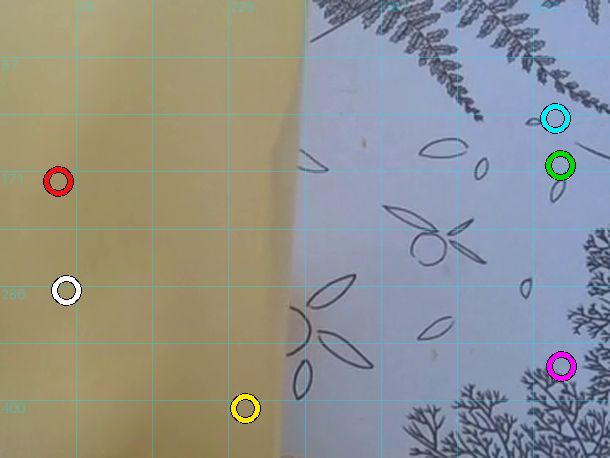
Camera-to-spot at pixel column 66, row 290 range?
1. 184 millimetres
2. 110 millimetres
2

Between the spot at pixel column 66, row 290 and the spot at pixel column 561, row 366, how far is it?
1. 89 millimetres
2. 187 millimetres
1

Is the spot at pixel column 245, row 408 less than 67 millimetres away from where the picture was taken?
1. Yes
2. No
2

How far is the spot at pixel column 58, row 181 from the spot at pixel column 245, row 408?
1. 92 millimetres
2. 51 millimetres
2

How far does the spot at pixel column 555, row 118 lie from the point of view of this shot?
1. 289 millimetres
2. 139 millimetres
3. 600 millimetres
2

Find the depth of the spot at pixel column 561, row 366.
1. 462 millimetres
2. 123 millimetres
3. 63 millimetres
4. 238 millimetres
2

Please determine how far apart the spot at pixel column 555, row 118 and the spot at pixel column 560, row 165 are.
10 millimetres

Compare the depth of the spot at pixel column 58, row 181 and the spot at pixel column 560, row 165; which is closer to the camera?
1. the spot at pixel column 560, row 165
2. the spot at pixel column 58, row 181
2

